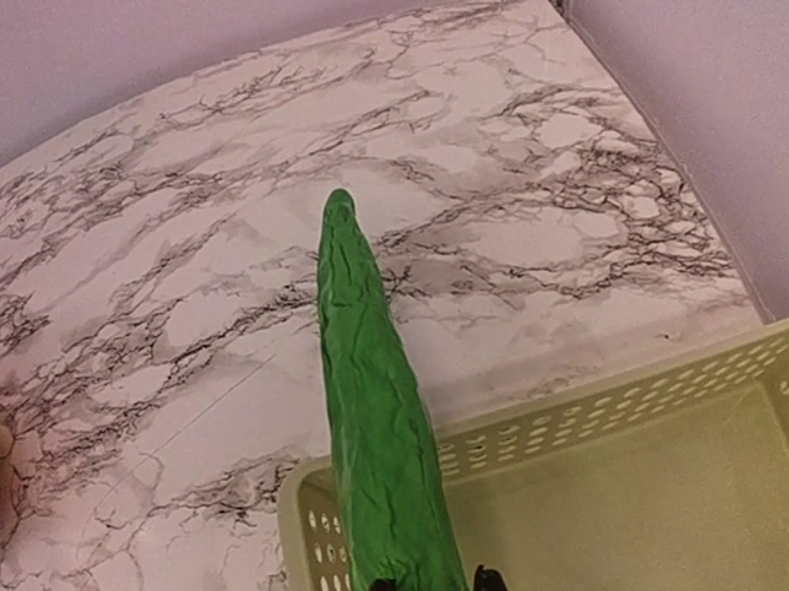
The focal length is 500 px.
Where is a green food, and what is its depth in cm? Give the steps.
Position in the image: (382, 448)
Endpoints: (332, 456), (431, 433)
Size in the image = sqrt((431 - 332)**2 + (456 - 433)**2) = 102 px
Actual size ~ 2.7 cm
Depth = focal length * actual size / size in the image = 500 * 2.7 / 102 = 13.2 cm
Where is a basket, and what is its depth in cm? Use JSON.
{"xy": [669, 514], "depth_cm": 24.6}
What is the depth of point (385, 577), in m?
0.096
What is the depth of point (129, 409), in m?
0.317
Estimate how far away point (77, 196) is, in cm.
43.4
